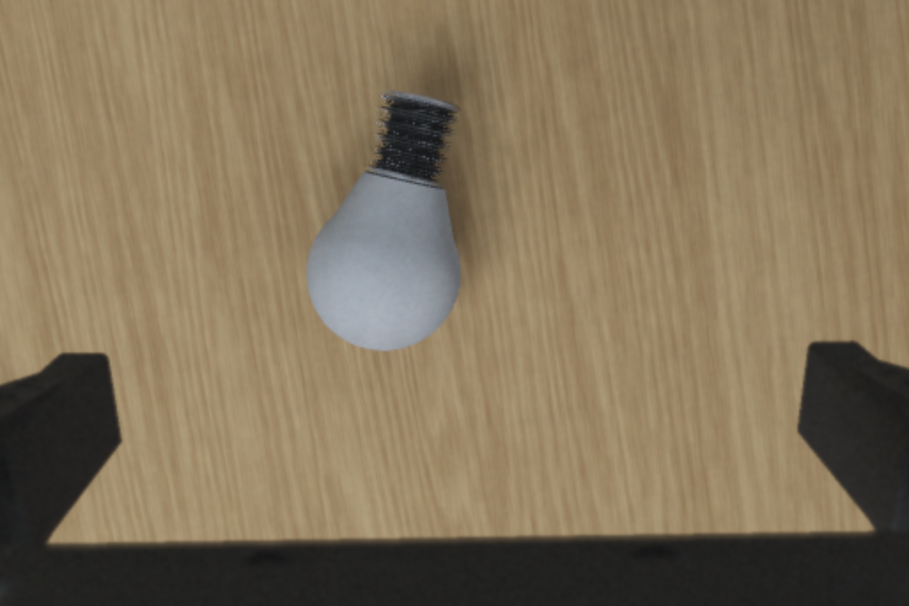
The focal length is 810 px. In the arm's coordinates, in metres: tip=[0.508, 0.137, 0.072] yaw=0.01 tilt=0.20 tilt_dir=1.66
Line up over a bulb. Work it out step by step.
Bulb: at (392, 236)
Spot straight below the gripper: (464, 272)
Gap right in the image ≈ -0.020 m
Gap up in the image ≈ 0.016 m
Image right, in the arm's axes = (cos(yaw), sin(yaw)) = (cos(0.01), sin(0.01)) = (1.000, 0.010)
Image up, in the arm's axes = (-sin(yaw), cos(yaw)) = (-0.010, 1.000)
Move = gap right × image right + gap up × image up = -0.020 × (1.000, 0.010) + 0.016 × (-0.010, 1.000) = (-0.020, 0.016) m
New position = tip + move = (0.508, 0.137) + (-0.020, 0.016) = (0.488, 0.153) m
Length of the move = √((-0.020)² + 0.016²) = 0.026 m
Already lined up (within 0.02 m)? 0.026 ≥ 0.02, so no
